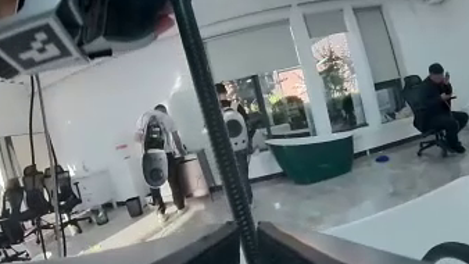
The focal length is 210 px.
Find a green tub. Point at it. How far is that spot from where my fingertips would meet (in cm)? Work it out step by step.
Where the fingertips would meet: at (231, 222), depth ≈ 10.7 cm
Green tub: at (310, 160), depth ≈ 270.5 cm
Ahead = object depth − fingertip depth = 270.5 − 10.7 = 259.8 cm
Right of the fingertips ≈ 87.8 cm
Down from the fingertips ≈ 43.8 cm
Straight-line distance = √(ahead² + right² + down²) = √(259.8² + 87.8² + 43.8²) = 277.7 cm
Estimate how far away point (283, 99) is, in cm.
355.1
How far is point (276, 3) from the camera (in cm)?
309.1
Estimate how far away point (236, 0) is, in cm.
299.7
